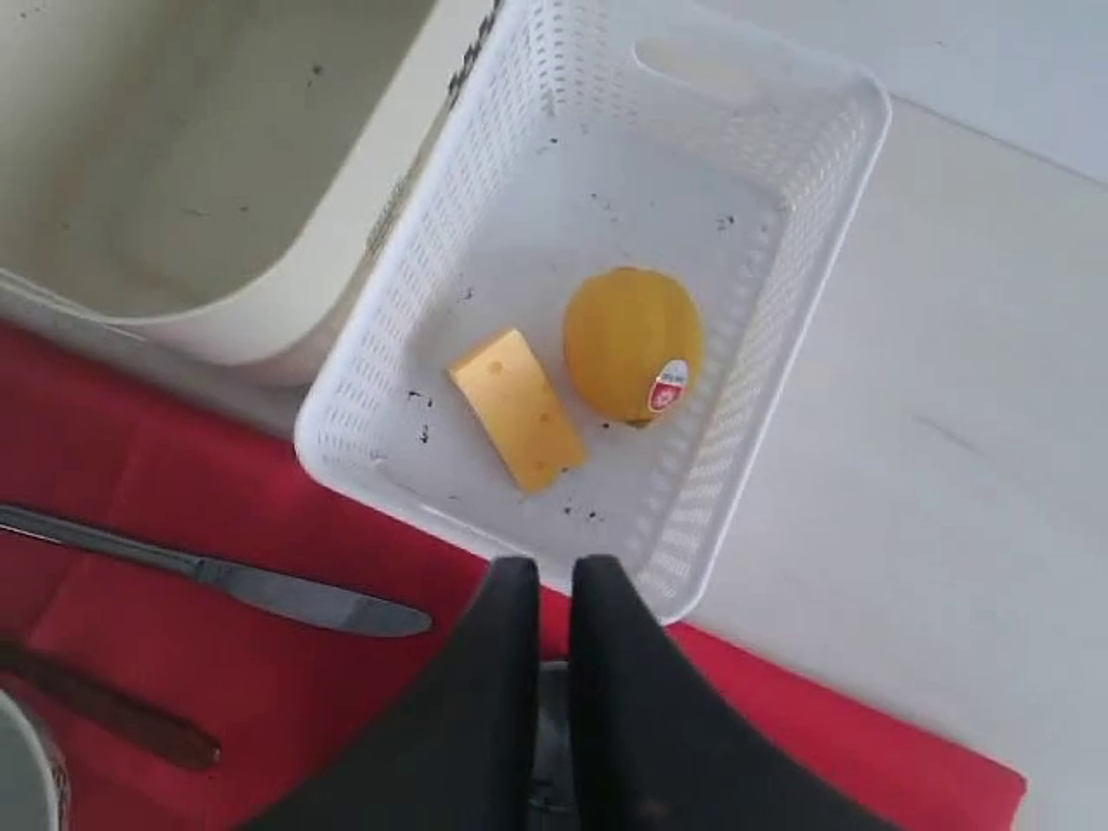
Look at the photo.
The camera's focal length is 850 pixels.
Width of the cheese wedge greater than 3.1 inches? Reply YES or NO.
NO.
Edge to edge, how wide is the yellow fruit (inches)?
2.2 inches.
Work out how far the cheese wedge at (515, 411) is from the yellow fruit at (632, 343). Measure in inches.
2.3 inches.
What's the z-distance of the cheese wedge from the camera (inches)?
13.8 inches.
